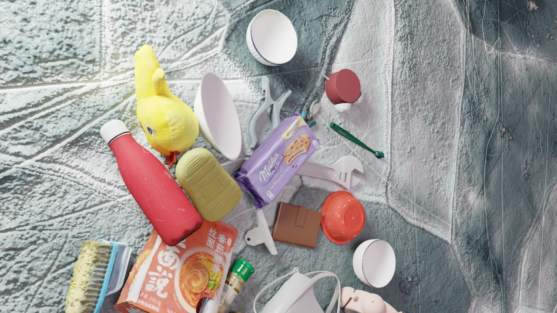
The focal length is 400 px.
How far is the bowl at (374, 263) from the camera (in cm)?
97.5
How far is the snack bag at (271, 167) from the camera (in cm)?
83.5
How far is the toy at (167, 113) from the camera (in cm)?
69.2
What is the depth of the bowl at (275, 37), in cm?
86.6
